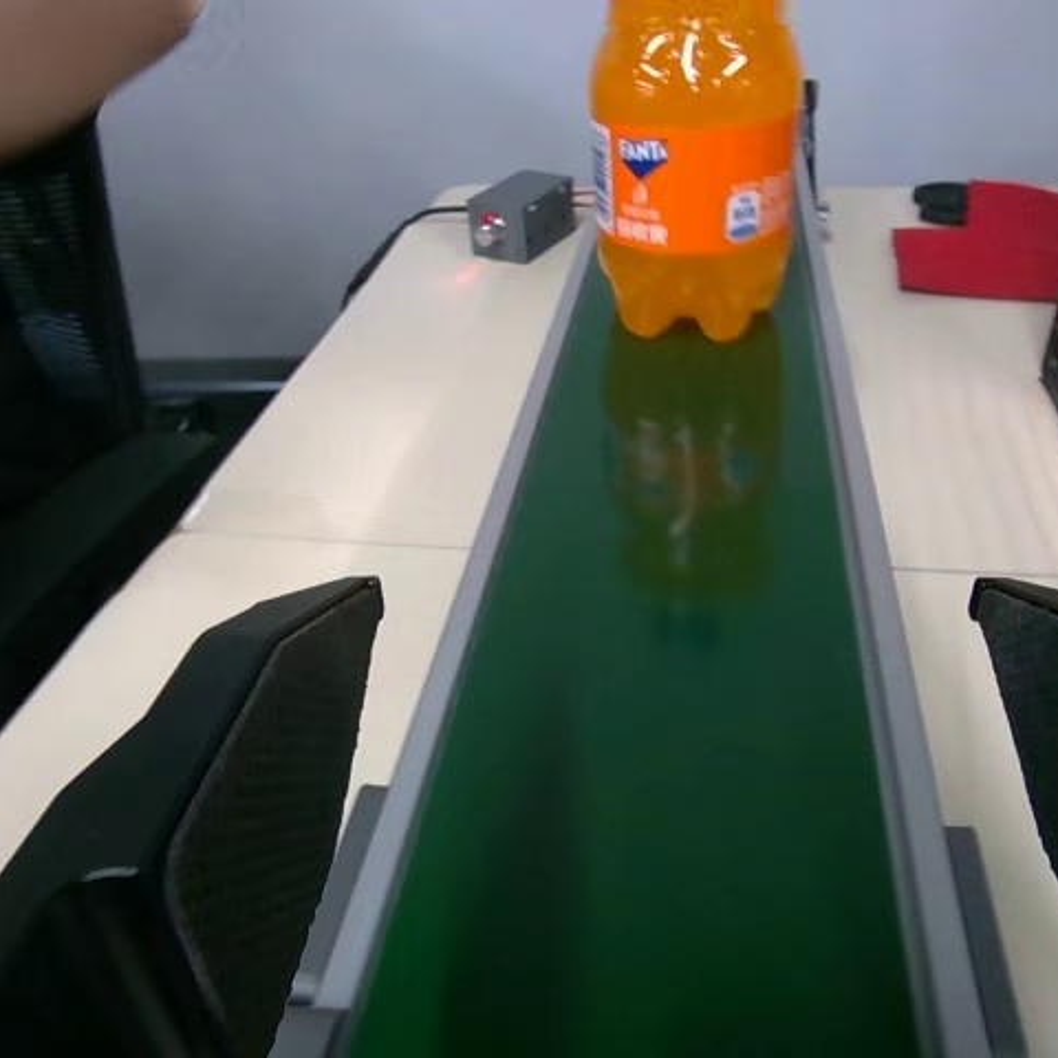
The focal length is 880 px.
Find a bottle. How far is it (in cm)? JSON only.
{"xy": [697, 164], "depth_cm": 25.8}
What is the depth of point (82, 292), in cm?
62.7
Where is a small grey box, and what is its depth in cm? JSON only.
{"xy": [521, 214], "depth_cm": 52.6}
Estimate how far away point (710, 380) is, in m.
0.270
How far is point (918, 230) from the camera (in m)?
0.503
